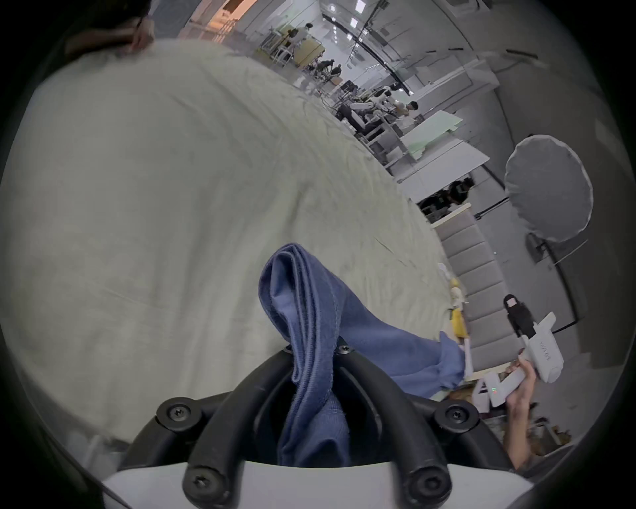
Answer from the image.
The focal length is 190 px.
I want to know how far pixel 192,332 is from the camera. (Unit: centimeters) Roughly 12.0 cm.
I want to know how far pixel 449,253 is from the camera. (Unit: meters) Roughly 1.159 m.
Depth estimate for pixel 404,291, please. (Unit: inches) Roughly 16.5 in.
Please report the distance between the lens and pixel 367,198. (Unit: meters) Roughly 0.509 m.
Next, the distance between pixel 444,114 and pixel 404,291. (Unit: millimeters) Roughly 4774 mm.
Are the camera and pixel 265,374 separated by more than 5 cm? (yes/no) Yes.
